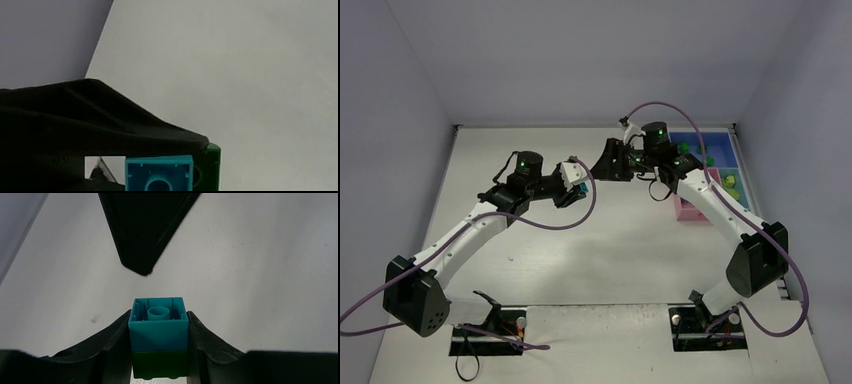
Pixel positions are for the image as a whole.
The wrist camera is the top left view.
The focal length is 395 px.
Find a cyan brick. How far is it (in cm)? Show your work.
Location: (159, 189)
Endpoints: (125, 189), (192, 189)
Size in pixels = 192 - 125 = 67 px
Real size ≈ 3.1 cm
Depth = focal length · real size / size in pixels = 395 · 3.1 / 67 = 18.3 cm
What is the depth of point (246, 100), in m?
0.447
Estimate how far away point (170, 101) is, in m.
0.546
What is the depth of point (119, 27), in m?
0.654
